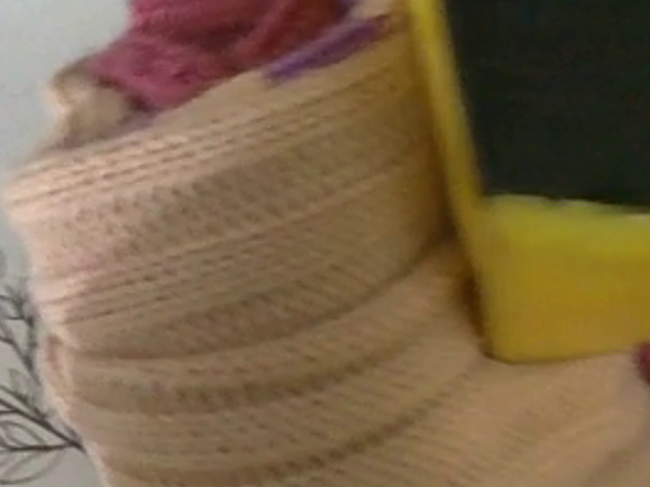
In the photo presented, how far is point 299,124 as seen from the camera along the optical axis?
3.04 inches

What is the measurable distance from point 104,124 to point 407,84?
2.5 cm

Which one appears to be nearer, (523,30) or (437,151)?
(523,30)

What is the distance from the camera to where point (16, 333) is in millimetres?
117

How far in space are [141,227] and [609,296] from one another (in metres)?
0.04

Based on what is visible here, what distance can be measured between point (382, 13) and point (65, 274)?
0.03 metres

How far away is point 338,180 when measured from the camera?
79 millimetres

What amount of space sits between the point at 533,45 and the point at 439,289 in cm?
3.2

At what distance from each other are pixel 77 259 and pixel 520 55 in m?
0.04

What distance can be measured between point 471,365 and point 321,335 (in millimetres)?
16

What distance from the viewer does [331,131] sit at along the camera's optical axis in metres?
0.08

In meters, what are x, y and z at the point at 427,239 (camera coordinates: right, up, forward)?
(0.009, 0.000, 0.086)

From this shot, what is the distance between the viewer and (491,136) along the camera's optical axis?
63mm

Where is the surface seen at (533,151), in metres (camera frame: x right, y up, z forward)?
(0.014, 0.006, 0.064)

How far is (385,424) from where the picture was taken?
0.09 metres

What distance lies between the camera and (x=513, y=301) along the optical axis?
7.8cm

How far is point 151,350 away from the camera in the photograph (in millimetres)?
83

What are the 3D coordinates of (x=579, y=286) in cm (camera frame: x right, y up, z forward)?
(2.0, -0.3, 7.4)

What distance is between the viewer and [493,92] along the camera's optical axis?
0.200ft
